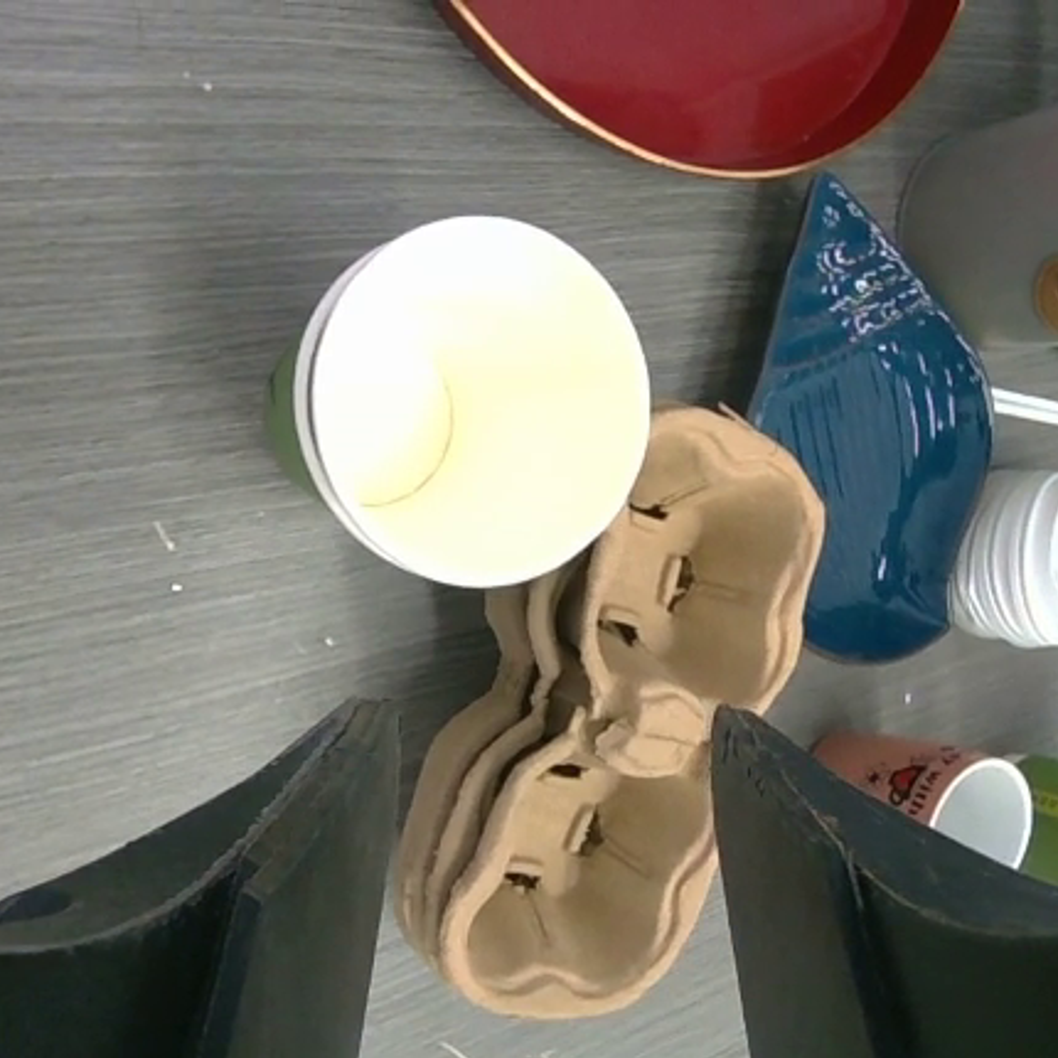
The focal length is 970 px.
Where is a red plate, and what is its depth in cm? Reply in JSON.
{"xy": [722, 87], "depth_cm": 39.4}
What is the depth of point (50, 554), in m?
0.30
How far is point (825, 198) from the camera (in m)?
0.40
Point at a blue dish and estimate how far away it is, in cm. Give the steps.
Position in the image: (874, 392)
Endpoints: (816, 648), (911, 271)
Apparent size = sqrt((911 - 816)^2 + (648 - 271)^2) = 389 px
True size ≈ 17.1 cm
Distance from the camera = focal length * true size / apparent size = 970 * 17.1 / 389 = 42.6 cm
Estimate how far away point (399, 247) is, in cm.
21.9
